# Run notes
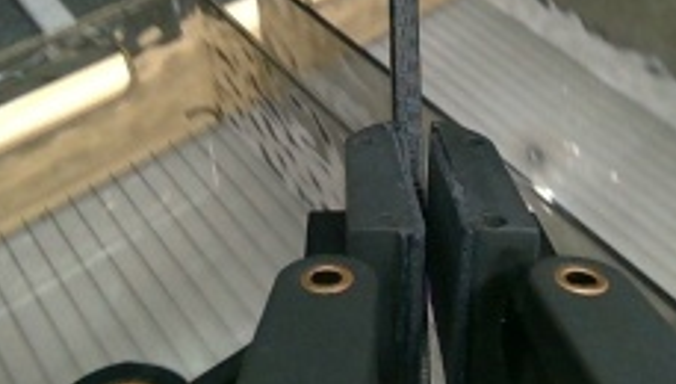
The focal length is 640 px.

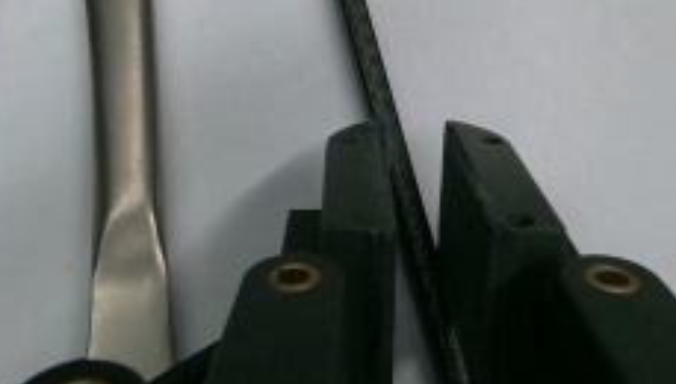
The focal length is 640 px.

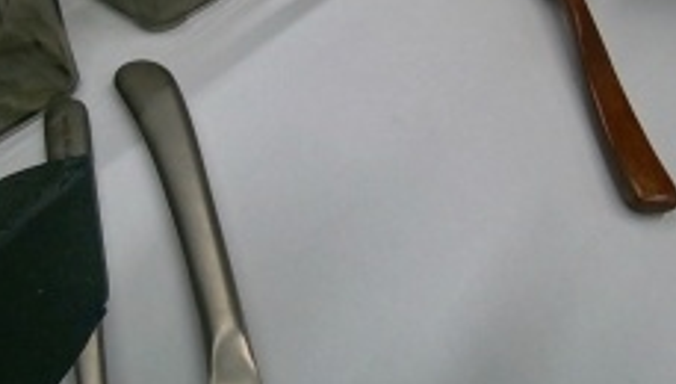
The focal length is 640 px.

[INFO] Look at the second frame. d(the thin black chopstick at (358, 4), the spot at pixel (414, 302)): 2.6 in.
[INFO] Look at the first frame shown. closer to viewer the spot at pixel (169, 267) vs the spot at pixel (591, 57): The spot at pixel (169, 267).
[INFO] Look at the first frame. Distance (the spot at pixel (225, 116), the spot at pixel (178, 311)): 4.0 in.
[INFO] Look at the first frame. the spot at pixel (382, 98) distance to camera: 9.9 in.
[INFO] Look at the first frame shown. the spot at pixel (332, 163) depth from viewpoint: 9.8 in.
